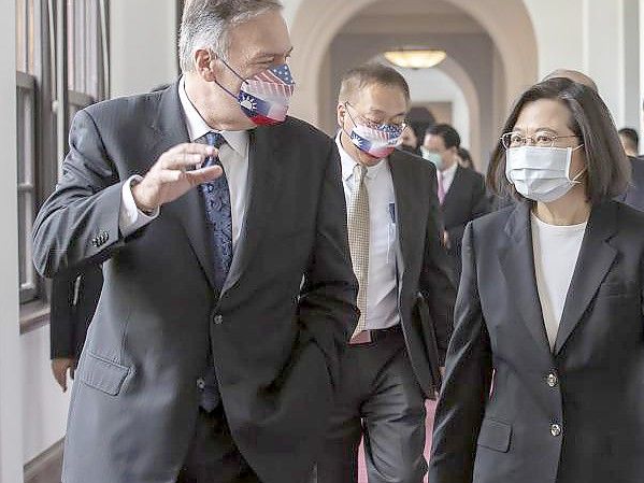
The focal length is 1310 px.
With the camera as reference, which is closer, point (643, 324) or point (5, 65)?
point (643, 324)

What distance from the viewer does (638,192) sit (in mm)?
4940

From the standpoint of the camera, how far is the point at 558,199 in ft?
10.7

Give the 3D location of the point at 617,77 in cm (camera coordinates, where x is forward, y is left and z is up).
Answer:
(1161, -264, 146)

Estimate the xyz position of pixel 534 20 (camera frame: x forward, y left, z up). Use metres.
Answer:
(13.17, -2.15, 2.23)

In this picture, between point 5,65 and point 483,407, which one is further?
point 5,65

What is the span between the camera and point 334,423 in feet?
13.9

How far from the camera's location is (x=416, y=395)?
4.32 m

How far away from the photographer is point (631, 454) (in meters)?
3.04

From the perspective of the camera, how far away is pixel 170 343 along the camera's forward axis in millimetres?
2586

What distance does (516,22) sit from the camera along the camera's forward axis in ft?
55.6

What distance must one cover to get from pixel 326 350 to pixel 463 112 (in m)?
30.8

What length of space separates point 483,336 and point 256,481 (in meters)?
0.73

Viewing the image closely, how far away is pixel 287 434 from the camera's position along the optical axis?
2.71 meters

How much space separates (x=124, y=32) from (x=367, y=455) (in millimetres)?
4320

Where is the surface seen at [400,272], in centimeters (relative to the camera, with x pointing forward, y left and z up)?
(437, -26, -10)

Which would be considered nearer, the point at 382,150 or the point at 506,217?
the point at 506,217

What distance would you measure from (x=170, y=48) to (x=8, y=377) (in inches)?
135

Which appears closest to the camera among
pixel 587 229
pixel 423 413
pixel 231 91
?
pixel 231 91

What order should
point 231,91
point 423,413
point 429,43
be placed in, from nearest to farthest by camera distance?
point 231,91, point 423,413, point 429,43

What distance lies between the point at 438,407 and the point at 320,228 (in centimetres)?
63

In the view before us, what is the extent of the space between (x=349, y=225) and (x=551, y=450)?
1.55 m

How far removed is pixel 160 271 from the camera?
2.58 meters
